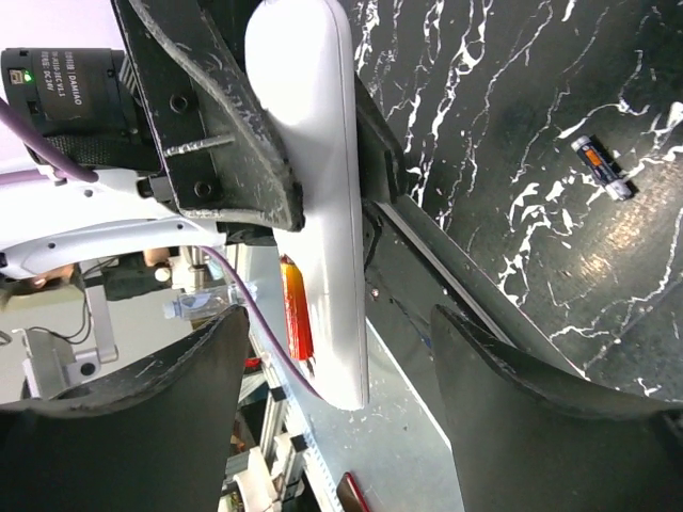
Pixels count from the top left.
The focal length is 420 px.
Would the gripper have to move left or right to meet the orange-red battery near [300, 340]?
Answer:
left
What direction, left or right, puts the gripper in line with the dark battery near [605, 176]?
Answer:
right
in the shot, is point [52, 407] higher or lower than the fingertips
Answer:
lower
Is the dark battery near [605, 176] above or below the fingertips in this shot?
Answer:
above
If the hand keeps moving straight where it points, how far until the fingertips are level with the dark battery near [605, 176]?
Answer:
10.6cm
